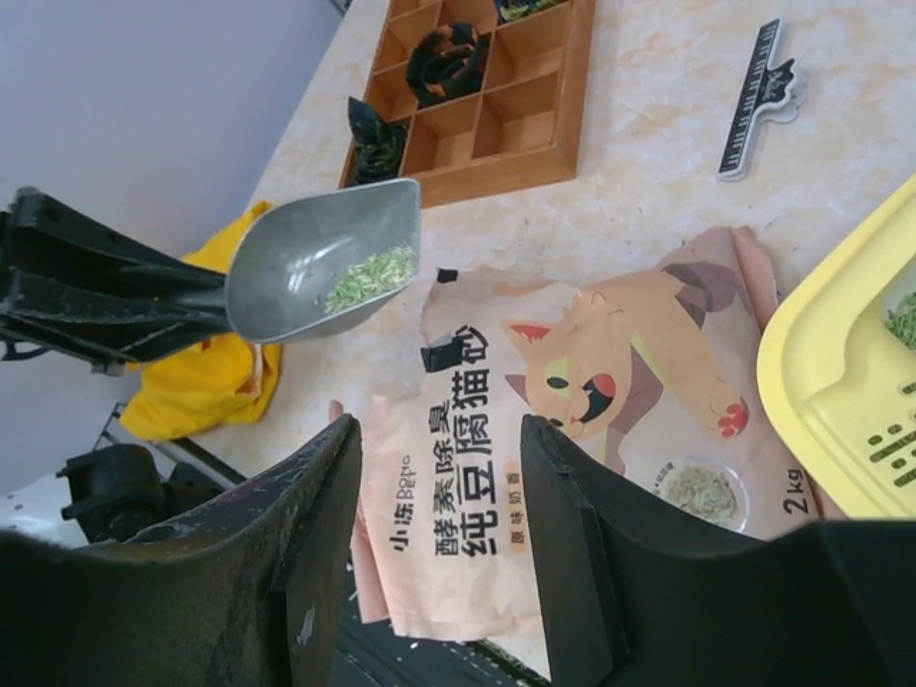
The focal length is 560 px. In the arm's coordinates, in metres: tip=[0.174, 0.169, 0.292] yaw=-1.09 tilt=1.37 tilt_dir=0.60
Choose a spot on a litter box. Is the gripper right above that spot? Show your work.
Litter box: at (835, 372)
Spot straight below the gripper: (669, 546)
Error right in the picture ≈ 0.109 m
Error up in the picture ≈ 0.059 m
Picture right, in the arm's axes = (cos(yaw), sin(yaw)) = (cos(-1.09), sin(-1.09)) = (0.462, -0.887)
Picture up, in the arm's axes = (-sin(yaw), cos(yaw)) = (0.887, 0.462)
Move = error right · picture right + error up · picture up = 0.109 · (0.462, -0.887) + 0.059 · (0.887, 0.462) = (0.103, -0.069) m
New position = tip + move = (0.174, 0.169) + (0.103, -0.069) = (0.277, 0.100) m
Length of the move = √(0.103² + (-0.069)²) = 0.124 m
Lined up (within 0.02 m)? 0.124 ≥ 0.02, so no
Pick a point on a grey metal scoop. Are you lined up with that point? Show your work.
Grey metal scoop: at (304, 244)
Spot straight below the gripper: (669, 546)
Error right in the picture ≈ -0.137 m
Error up in the picture ≈ 0.154 m
Picture right, in the arm's axes = (cos(yaw), sin(yaw)) = (cos(-1.09), sin(-1.09)) = (0.462, -0.887)
Picture up, in the arm's axes = (-sin(yaw), cos(yaw)) = (0.887, 0.462)
Move = error right · picture right + error up · picture up = -0.137 · (0.462, -0.887) + 0.154 · (0.887, 0.462) = (0.073, 0.193) m
New position = tip + move = (0.174, 0.169) + (0.073, 0.193) = (0.247, 0.362) m
Length of the move = √(0.073² + 0.193²) = 0.206 m
Lined up (within 0.02 m)? 0.206 ≥ 0.02, so no
